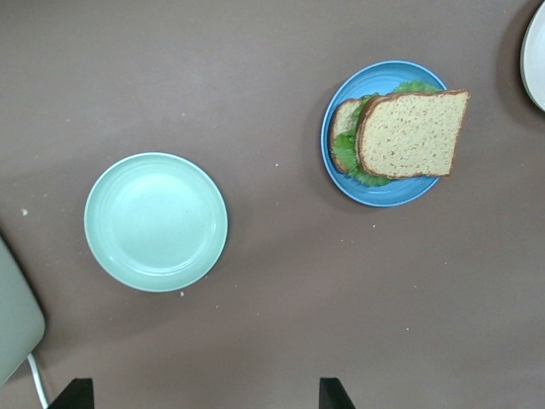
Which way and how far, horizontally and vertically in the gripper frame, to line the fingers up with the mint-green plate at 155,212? Left by 4.0 inches, up by 2.7 inches.
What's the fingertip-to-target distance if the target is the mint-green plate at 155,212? 16.2 inches.
